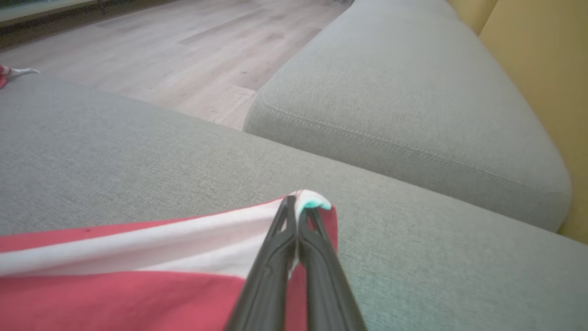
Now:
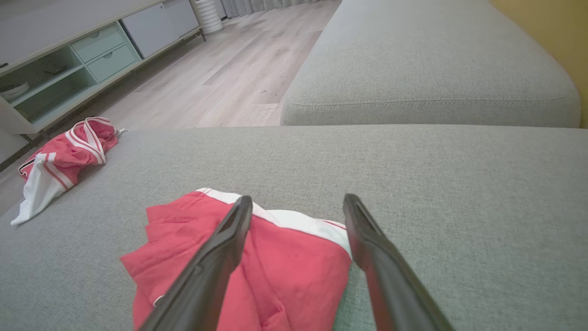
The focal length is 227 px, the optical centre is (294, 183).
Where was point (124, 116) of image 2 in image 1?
[72, 50]
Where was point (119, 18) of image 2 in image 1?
out of view
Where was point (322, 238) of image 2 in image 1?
out of view
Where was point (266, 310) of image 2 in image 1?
out of view
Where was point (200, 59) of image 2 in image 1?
[185, 13]
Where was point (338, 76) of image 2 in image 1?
[328, 88]
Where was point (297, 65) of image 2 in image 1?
[288, 56]
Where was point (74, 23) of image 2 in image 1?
out of view
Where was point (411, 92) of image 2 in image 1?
[407, 136]
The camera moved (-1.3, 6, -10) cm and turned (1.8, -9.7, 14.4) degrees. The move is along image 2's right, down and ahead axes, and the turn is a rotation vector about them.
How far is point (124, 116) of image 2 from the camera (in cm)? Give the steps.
Same point in image 1: (72, 50)
Lens distortion: too large to triangulate
Estimated depth: about 157.1 cm
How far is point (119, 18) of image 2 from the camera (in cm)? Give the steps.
Same point in image 1: out of view, so can't triangulate
Estimated depth: about 172.1 cm
